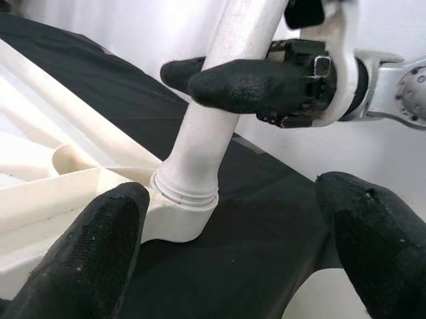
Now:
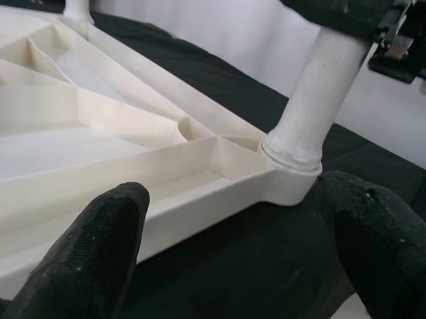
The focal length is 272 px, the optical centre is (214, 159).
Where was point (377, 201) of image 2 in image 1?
on the gripper
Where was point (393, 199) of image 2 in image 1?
on the gripper
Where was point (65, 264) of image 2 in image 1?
on the gripper
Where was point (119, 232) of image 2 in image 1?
on the gripper
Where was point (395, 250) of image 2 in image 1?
on the gripper
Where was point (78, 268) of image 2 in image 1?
on the gripper
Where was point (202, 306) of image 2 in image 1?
out of view
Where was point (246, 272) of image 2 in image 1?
out of view
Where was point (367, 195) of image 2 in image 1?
on the gripper
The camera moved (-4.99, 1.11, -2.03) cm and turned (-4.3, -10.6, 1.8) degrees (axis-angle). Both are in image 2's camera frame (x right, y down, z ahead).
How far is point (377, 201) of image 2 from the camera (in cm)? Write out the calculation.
Same point in image 1: it moves with the camera, so can't triangulate
Depth by eye ≈ 7.1 cm
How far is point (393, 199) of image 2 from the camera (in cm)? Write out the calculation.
Same point in image 1: it moves with the camera, so can't triangulate
Depth by eye ≈ 7.2 cm
